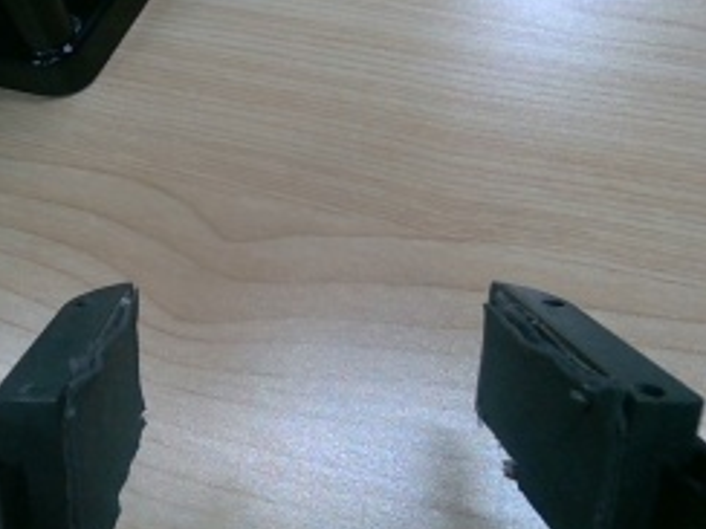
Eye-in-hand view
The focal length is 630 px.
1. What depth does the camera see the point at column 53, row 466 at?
The depth is 6 cm.
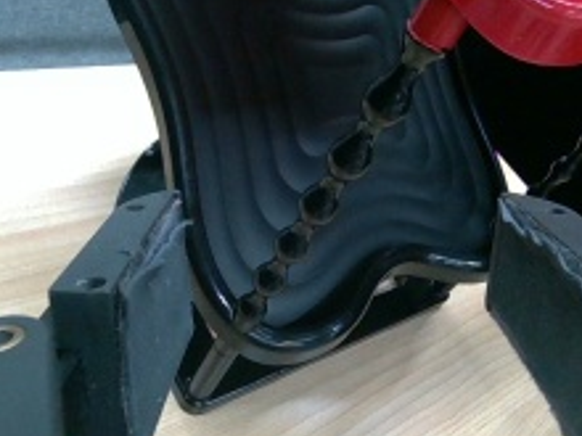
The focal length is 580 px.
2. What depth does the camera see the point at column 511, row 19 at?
The depth is 16 cm.
